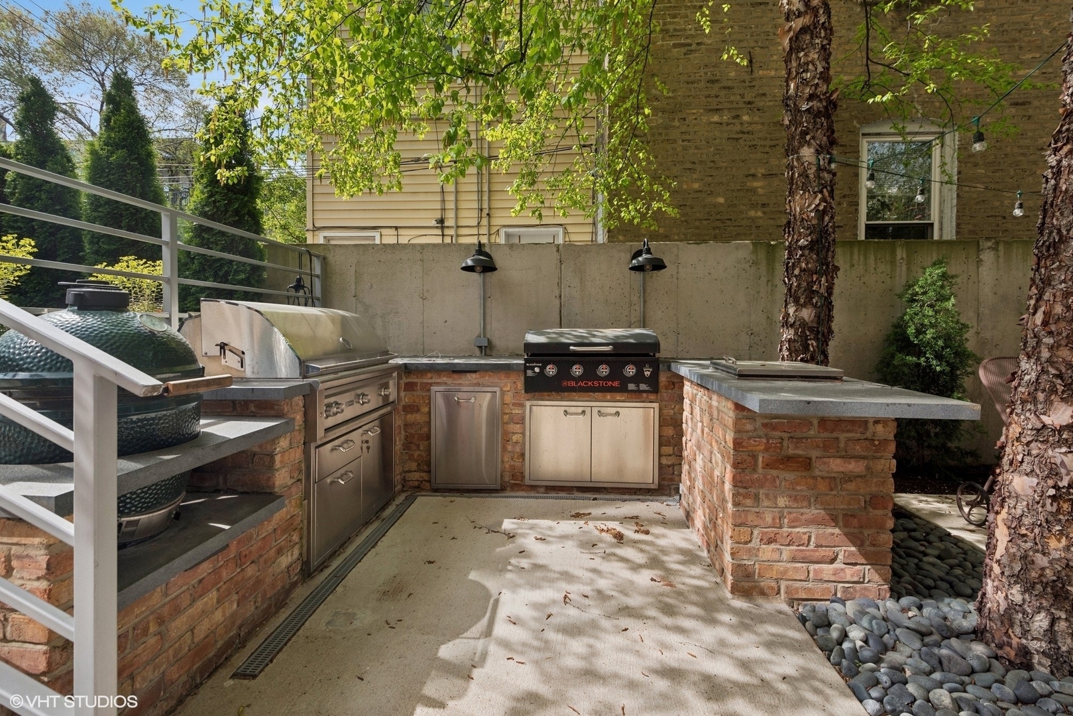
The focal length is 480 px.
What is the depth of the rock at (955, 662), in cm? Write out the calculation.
Edges: (938, 656), (971, 666)
Actual size ≈ 10.4 cm
Size in the image = √((971 − 938)² + (666 − 656)²) = 34 px
Depth = focal length × actual size ÷ size in the image = 480 × 10.4 ÷ 34 = 146.8 cm
